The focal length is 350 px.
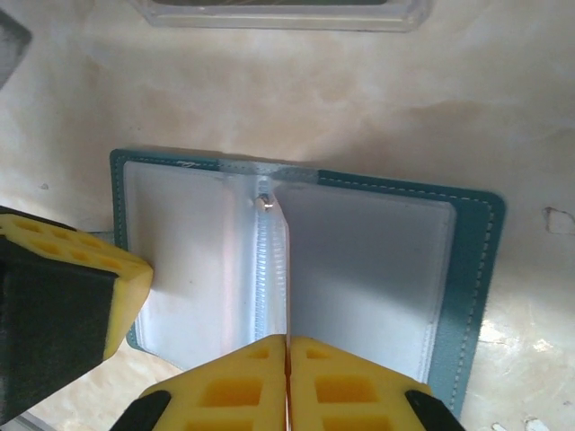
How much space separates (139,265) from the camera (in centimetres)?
15.2

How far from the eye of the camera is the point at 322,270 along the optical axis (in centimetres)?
13.2

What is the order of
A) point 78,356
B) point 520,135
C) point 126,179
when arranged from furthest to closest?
point 126,179 > point 78,356 > point 520,135

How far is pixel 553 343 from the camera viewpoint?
112 mm

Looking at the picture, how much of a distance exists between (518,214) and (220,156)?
107mm

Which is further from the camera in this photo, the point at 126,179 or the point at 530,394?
the point at 126,179

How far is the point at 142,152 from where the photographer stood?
155 millimetres

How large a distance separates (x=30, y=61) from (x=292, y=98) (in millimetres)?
140

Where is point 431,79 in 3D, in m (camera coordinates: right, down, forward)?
(0.044, -0.043, 0.108)

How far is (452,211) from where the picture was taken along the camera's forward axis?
0.112m

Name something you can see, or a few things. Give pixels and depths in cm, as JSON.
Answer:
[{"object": "credit card", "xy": [287, 287], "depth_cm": 13.9}]

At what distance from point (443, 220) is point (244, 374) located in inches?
3.12

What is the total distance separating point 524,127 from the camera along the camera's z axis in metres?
0.102

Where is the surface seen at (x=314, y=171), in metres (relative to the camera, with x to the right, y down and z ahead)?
(0.010, -0.018, 0.128)

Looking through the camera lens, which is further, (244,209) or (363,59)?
(244,209)

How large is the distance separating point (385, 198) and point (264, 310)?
0.068m

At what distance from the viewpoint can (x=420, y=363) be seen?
129 millimetres

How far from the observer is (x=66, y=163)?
178 mm
